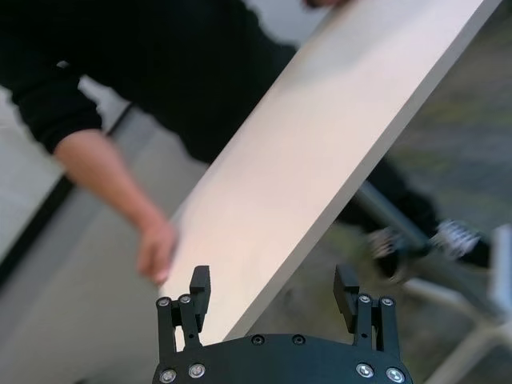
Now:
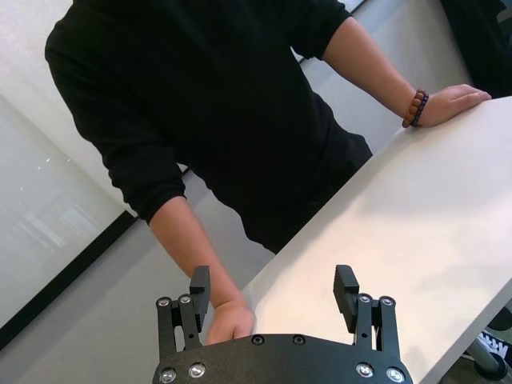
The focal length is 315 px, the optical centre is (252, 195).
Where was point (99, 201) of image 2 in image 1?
[37, 160]
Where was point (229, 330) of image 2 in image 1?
[158, 266]
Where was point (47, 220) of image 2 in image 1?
out of view
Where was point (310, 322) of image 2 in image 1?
[226, 245]
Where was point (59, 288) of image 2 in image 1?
[20, 255]
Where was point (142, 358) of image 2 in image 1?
[125, 305]
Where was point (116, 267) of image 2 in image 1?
[75, 225]
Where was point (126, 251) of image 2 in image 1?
[82, 207]
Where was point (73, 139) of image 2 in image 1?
out of view
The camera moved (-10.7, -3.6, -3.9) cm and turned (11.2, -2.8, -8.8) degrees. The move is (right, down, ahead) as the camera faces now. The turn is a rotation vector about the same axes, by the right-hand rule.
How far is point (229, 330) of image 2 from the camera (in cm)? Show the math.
In image 1: (158, 266)
Lens distortion: small
Without the rotation = (158, 266) rotated by (-11.2, 2.8, 8.8) degrees = (154, 317)
Disparity in x = 154 − 229 = -75 px
Pixels from centre = 154 − 252 = -98 px
Depth = (focal length × move right − pixels from centre × move ahead) / disparity = (315 × (-10.7) − (-98) × (-3.9)) / (-75) = (-3370.5 − 382.2) / (-75) = -3752.7 / (-75) = 50.0 cm
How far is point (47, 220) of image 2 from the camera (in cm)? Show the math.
In image 1: out of view, so can't triangulate
Estimated depth ≈ 110.0 cm
